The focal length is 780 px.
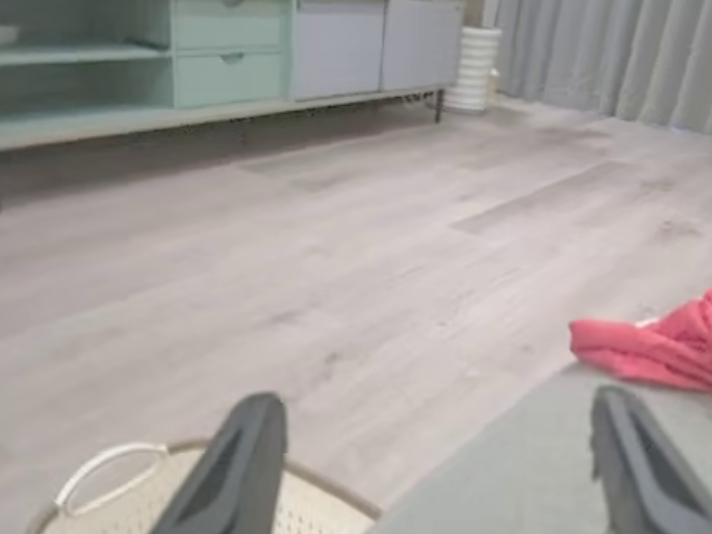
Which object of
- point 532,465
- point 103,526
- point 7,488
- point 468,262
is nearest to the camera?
point 532,465

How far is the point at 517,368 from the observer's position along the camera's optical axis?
127.6 centimetres

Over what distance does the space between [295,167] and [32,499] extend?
1637 mm

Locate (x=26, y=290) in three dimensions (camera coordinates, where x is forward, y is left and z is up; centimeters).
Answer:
(144.1, 58.4, -4.6)

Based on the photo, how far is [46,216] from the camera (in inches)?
72.24

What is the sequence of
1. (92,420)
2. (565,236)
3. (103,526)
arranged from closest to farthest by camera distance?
(103,526) < (92,420) < (565,236)

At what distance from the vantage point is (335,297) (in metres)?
1.502

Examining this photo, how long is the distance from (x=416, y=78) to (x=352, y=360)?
1.973 metres

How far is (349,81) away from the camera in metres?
2.712

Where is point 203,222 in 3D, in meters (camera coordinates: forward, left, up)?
(1.868, 0.349, 0.099)

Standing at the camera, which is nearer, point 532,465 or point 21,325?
point 532,465

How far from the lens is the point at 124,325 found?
1.341 metres

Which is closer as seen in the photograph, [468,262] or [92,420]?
[92,420]

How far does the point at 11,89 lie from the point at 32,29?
0.524 feet

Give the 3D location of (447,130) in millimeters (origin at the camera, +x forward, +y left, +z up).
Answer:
(3158, -375, 542)

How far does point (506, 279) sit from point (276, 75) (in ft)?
3.695

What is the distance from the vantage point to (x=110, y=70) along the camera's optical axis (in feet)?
7.338

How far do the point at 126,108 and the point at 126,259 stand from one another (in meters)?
0.670

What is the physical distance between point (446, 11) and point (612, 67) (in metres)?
1.214

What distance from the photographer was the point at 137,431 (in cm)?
103.8

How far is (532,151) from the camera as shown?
2943 millimetres

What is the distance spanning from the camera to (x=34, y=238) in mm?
1693
